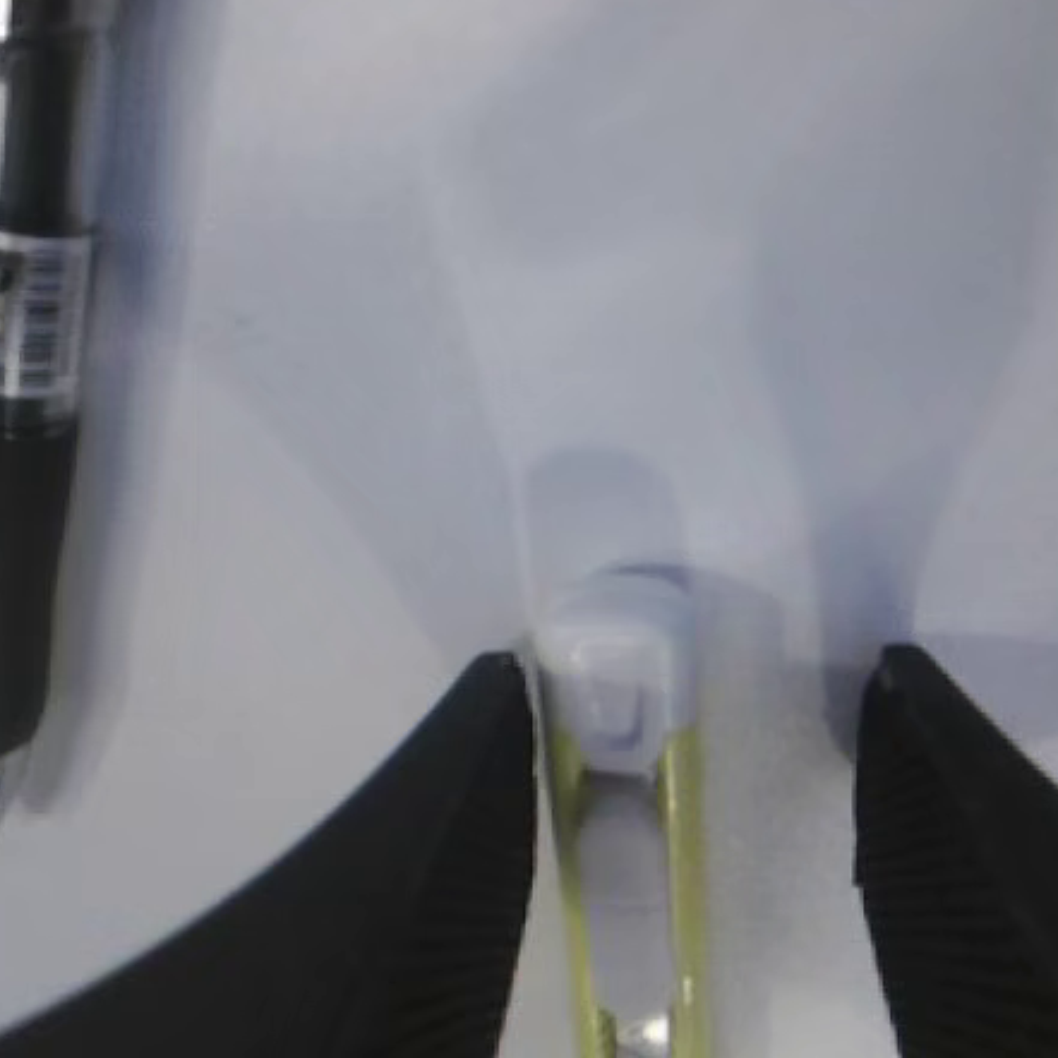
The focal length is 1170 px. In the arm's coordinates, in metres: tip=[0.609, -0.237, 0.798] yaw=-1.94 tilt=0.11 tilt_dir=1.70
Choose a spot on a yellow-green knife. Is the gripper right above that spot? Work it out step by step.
Yellow-green knife: at (622, 867)
Going straight down, the gripper lands at: (689, 683)
Gap right in the picture: about -0.005 m
Gap up in the picture: about -0.014 m
Picture right, in the arm's axes = (cos(yaw), sin(yaw)) = (cos(-1.94), sin(-1.94)) = (-0.361, -0.933)
Picture up, in the arm's axes = (-sin(yaw), cos(yaw)) = (0.933, -0.361)
Move = gap right * picture right + gap up * picture up = -0.005 * (-0.361, -0.933) + (-0.014) * (0.933, -0.361) = (-0.011, 0.010) m
Goal = tip + move = (0.609, -0.237) + (-0.011, 0.010) = (0.598, -0.227) m
Length of the move = sqrt((-0.011)^2 + 0.010^2) = 0.015 m
Lined up (within 0.02 m)? 0.015 < 0.02, so yes
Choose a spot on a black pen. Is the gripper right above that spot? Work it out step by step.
Black pen: at (13, 361)
Going straight down, the gripper lands at: (689, 683)
Gap right in the picture: about -0.061 m
Gap up in the picture: about 0.034 m
Picture right, in the arm's axes = (cos(yaw), sin(yaw)) = (cos(-1.94), sin(-1.94)) = (-0.361, -0.933)
Picture up, in the arm's axes = (-sin(yaw), cos(yaw)) = (0.933, -0.361)
Move = gap right * picture right + gap up * picture up = -0.061 * (-0.361, -0.933) + 0.034 * (0.933, -0.361) = (0.054, 0.045) m
Goal = tip + move = (0.609, -0.237) + (0.054, 0.045) = (0.663, -0.192) m
Length of the move = sqrt(0.054^2 + 0.045^2) = 0.070 m
Lined up (within 0.02 m)? 0.070 >= 0.02, so no
